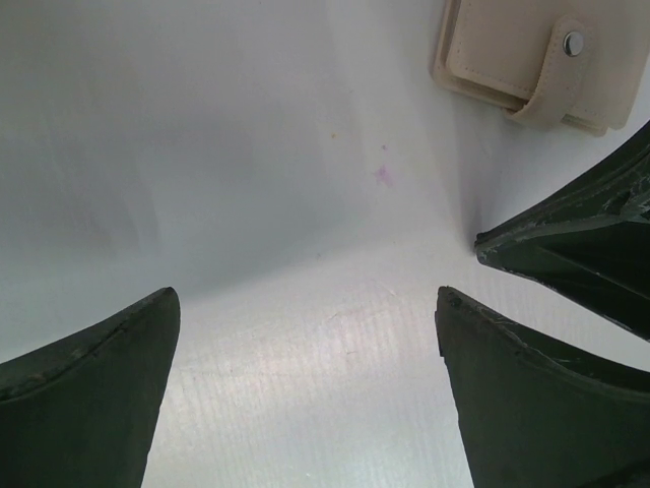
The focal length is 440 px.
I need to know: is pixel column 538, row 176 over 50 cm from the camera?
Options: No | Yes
No
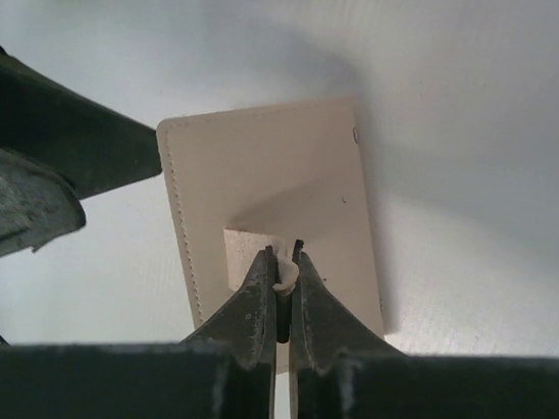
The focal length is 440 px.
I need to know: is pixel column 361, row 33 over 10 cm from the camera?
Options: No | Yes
Yes
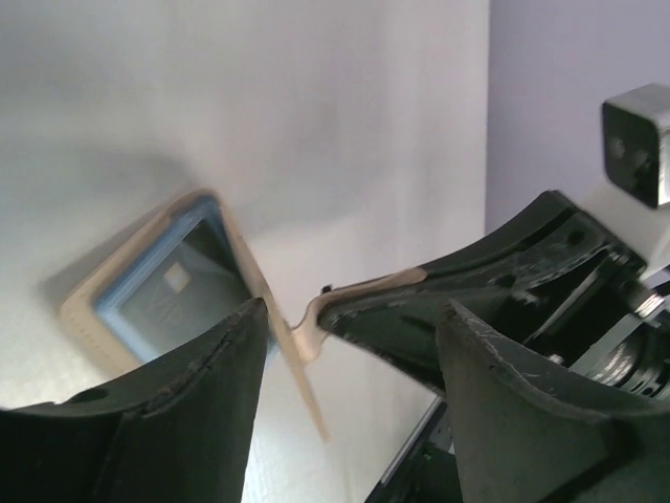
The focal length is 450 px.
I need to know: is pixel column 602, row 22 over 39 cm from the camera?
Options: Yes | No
Yes
